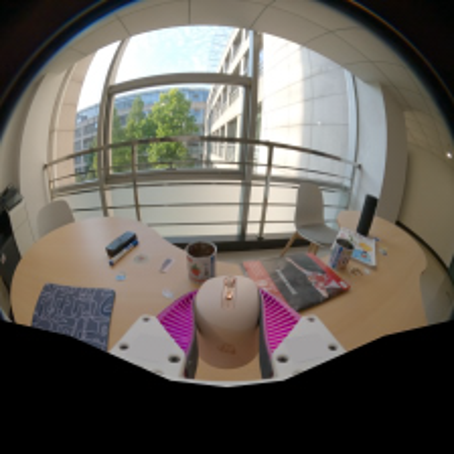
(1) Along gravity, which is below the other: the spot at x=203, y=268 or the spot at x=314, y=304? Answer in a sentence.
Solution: The one that's lower is the spot at x=314, y=304.
